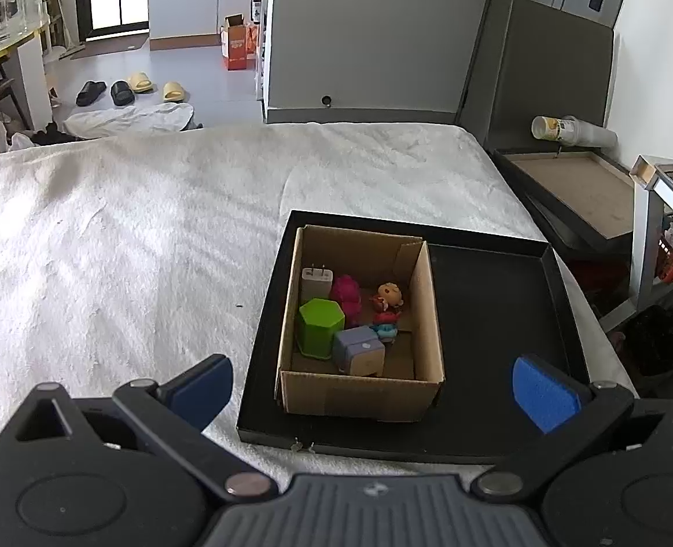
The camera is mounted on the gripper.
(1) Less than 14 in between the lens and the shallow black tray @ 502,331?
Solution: nope
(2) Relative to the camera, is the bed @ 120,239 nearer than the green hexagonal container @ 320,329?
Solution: nope
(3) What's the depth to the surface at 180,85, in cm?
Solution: 207.6
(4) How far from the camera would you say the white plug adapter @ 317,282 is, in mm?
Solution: 512
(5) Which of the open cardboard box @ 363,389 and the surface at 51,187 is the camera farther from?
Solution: surface at 51,187
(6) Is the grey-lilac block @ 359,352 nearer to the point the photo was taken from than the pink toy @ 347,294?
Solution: yep
